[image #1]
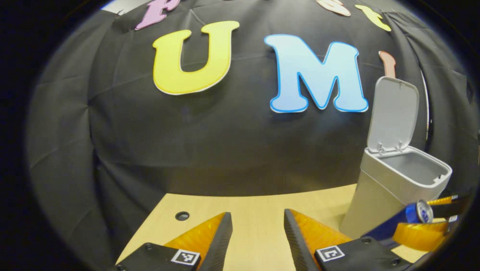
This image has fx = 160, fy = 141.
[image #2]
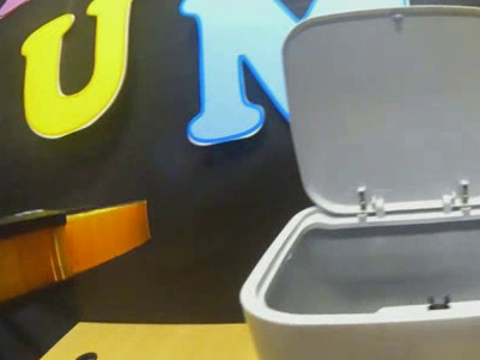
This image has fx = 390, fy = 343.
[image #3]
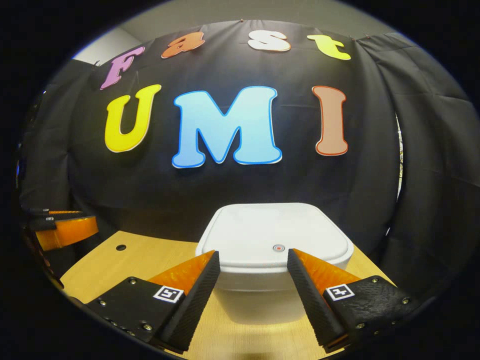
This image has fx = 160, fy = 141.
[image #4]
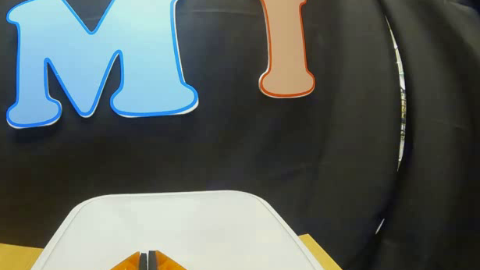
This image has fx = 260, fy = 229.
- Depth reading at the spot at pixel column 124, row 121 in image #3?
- ~46.7 cm.
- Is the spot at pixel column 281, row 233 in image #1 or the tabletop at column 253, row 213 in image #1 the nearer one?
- The spot at pixel column 281, row 233 in image #1.
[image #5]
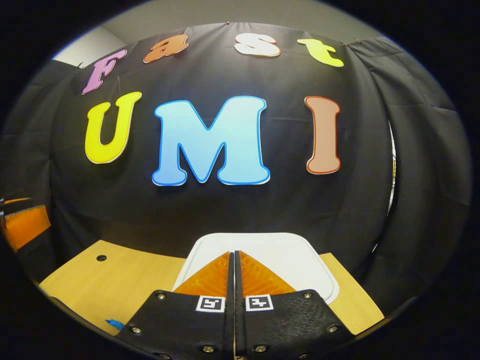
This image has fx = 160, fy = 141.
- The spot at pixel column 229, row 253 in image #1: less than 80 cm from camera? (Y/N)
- Y.
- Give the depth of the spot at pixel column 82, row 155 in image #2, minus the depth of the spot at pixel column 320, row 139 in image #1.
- 14.9 cm.
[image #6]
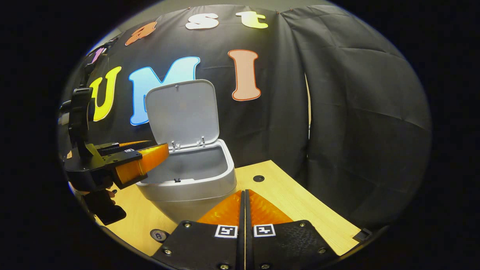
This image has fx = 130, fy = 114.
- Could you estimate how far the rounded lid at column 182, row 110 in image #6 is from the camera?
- ~28.3 cm.
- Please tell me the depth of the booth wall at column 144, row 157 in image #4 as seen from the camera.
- ~40.1 cm.
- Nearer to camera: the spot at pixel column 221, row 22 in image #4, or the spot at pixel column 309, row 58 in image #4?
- The spot at pixel column 221, row 22 in image #4.
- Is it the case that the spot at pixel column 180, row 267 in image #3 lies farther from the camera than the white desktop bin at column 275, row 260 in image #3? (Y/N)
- N.
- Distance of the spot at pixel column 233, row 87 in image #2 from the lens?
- ~51.8 cm.
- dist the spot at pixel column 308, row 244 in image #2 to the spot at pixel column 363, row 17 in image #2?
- ~21.5 cm.
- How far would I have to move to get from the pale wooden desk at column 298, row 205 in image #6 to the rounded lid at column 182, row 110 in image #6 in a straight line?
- ~49.7 cm.
